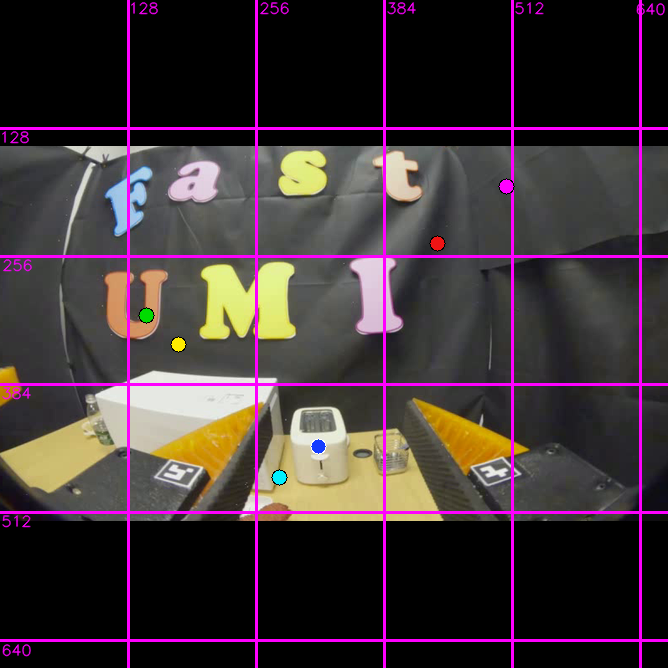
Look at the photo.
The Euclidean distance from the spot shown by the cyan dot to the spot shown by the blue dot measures eighteen centimetres.
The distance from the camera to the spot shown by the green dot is eighty-seven centimetres.
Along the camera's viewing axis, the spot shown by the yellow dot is ninety centimetres out.
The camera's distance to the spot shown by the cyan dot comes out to fifty-eight centimetres.
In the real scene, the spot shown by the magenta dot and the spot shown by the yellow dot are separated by one hundred thirty-nine centimetres, point to point.
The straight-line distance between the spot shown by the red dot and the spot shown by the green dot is one hundred twenty centimetres.
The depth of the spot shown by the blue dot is fifty-three centimetres.
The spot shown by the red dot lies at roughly ninety-four centimetres from the camera.
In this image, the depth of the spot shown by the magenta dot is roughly sixty-seven centimetres.
